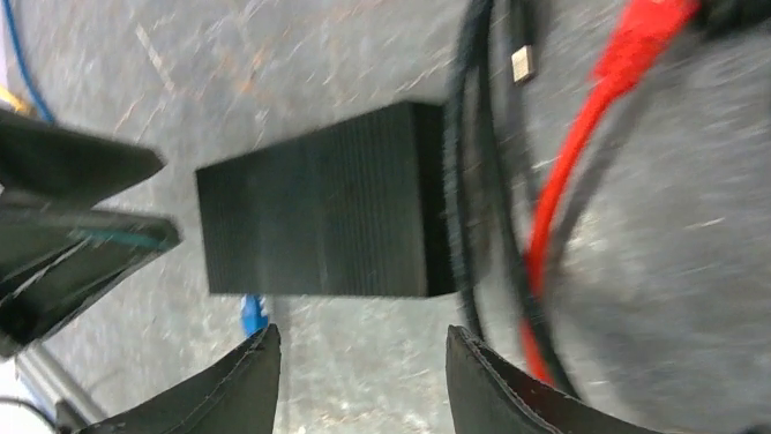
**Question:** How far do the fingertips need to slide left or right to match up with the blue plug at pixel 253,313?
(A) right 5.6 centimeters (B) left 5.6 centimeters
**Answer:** (B) left 5.6 centimeters

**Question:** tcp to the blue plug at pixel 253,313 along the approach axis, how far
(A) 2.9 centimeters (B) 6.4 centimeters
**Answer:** (B) 6.4 centimeters

